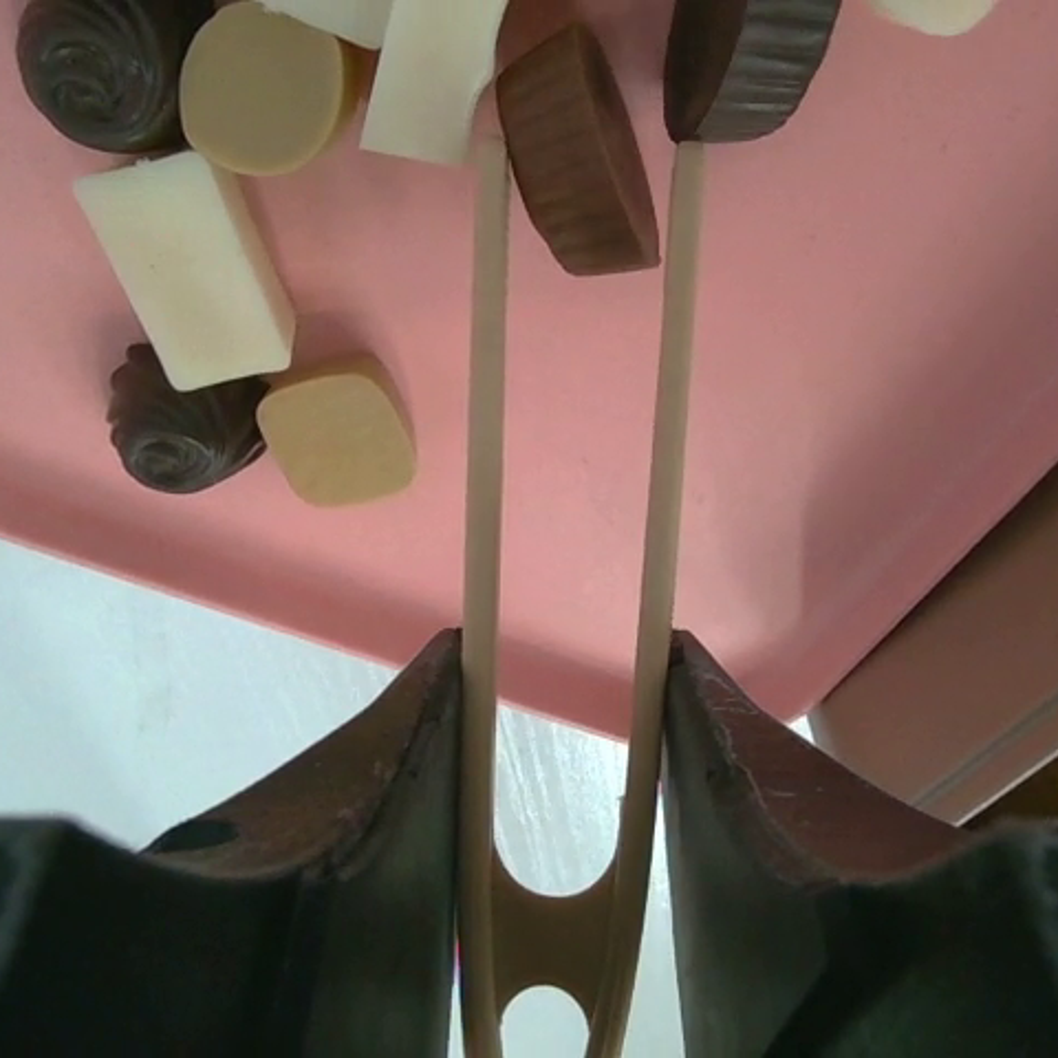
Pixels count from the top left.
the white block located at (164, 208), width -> 23 millimetres.
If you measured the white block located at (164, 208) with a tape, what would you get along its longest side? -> 35 millimetres.
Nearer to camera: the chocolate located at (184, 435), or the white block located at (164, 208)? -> The white block.
